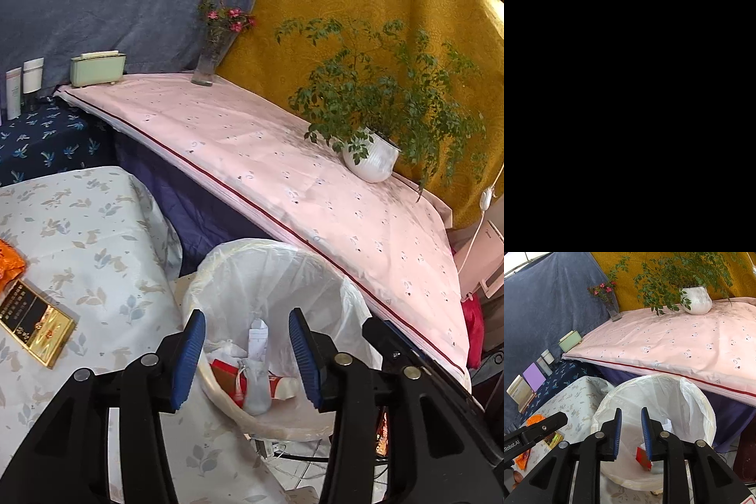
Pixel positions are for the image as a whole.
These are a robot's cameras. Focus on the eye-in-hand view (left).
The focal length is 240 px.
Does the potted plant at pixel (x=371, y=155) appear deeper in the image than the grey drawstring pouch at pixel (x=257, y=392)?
Yes

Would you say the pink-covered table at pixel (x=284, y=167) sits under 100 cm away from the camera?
Yes

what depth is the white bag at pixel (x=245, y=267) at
32.6 cm

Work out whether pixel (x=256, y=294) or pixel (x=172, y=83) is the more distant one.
Pixel (x=172, y=83)

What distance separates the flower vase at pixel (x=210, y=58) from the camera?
74.0 cm

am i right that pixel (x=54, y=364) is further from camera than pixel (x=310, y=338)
Yes

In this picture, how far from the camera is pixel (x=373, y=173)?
56.3 cm

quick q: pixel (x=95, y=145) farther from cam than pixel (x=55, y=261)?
Yes

